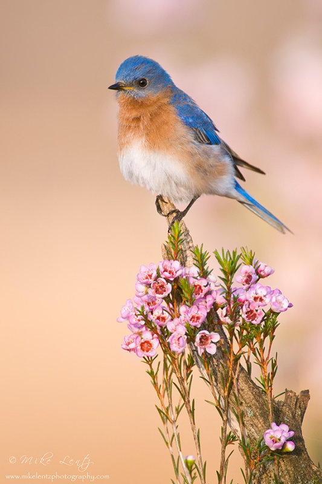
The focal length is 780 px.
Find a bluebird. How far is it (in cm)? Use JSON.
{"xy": [174, 143], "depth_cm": 55.9}
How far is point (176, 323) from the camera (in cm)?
41.2
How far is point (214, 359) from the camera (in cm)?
42.9
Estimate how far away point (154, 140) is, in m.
0.56
